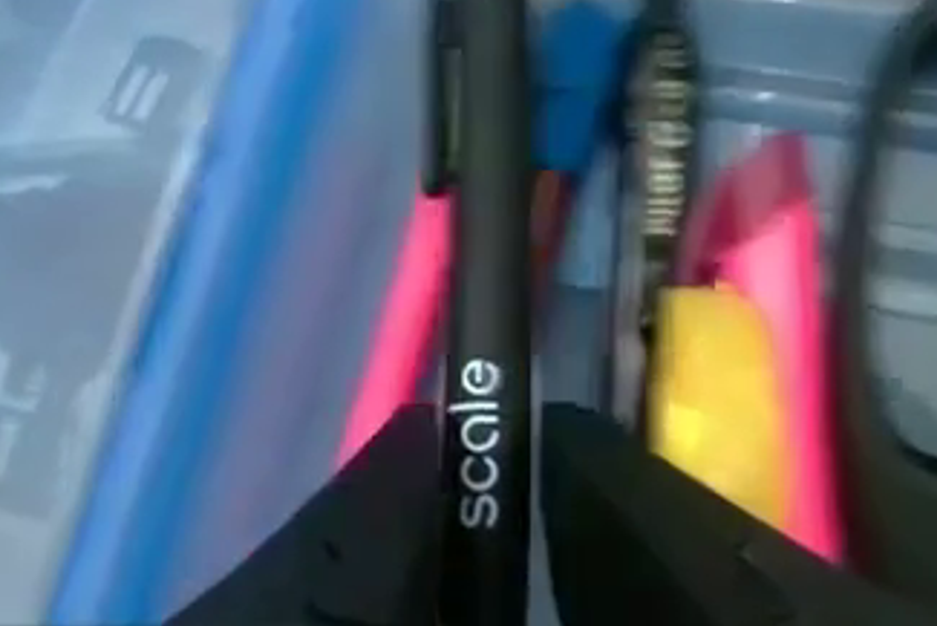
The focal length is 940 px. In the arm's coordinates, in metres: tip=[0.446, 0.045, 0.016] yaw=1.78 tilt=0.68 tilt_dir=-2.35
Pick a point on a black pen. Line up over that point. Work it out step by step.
Black pen: pixel (480, 304)
Going straight down, the gripper lands at: (525, 439)
Offset right in the image ≈ 0.006 m (measured in the arm's xy plane; from this camera angle, the point appears left of the landing spot)
Offset up in the image ≈ 0.012 m
Image right, in the arm's axes = (cos(yaw), sin(yaw)) = (cos(1.78), sin(1.78)) = (-0.208, 0.978)
Image up, in the arm's axes = (-sin(yaw), cos(yaw)) = (-0.978, -0.208)
Move = offset right × image right + offset up × image up = 0.006 × (-0.208, 0.978) + 0.012 × (-0.978, -0.208) = (-0.013, 0.003) m
Target = tip + move = (0.446, 0.045) + (-0.013, 0.003) = (0.433, 0.048) m
Length of the move = √((-0.013)² + 0.003²) = 0.013 m
Lined up already (within 0.02 m)? 0.013 < 0.02, so yes
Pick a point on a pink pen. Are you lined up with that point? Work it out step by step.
Pink pen: pixel (399, 364)
Going straight down, the gripper lands at: (525, 439)
Offset right in the image ≈ -0.013 m
Offset up in the image ≈ 0.009 m
Image right, in the arm's axes = (cos(yaw), sin(yaw)) = (cos(1.78), sin(1.78)) = (-0.208, 0.978)
Image up, in the arm's axes = (-sin(yaw), cos(yaw)) = (-0.978, -0.208)
Move = offset right × image right + offset up × image up = -0.013 × (-0.208, 0.978) + 0.009 × (-0.978, -0.208) = (-0.006, -0.015) m
Target = tip + move = (0.446, 0.045) + (-0.006, -0.015) = (0.440, 0.030) m
Length of the move = √((-0.006)² + (-0.015)²) = 0.016 m
Lined up (within 0.02 m)? 0.016 < 0.02, so yes
